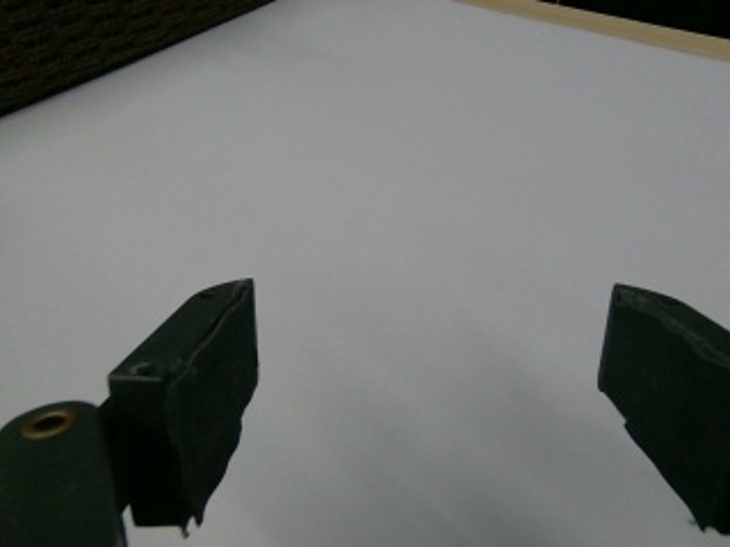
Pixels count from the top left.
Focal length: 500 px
For the log: distance between the spot at pixel (270, 242) and the spot at pixel (605, 523)? Answer in centimetres.

around 18.6 centimeters

Camera-to-spot at pixel (557, 306) range? Answer in centimetres.

around 21.2 centimeters

Which is more close to camera, the spot at pixel (537, 292) or the spot at pixel (605, 523)?

the spot at pixel (605, 523)

which one is more distant the spot at pixel (270, 242) or the spot at pixel (466, 475)

the spot at pixel (270, 242)

Range to the spot at pixel (386, 406)? Answer in centimetres.

around 18.7 centimeters

Find the distance between the spot at pixel (343, 62) and the camera. Answer in centimetres.

around 38.7 centimeters

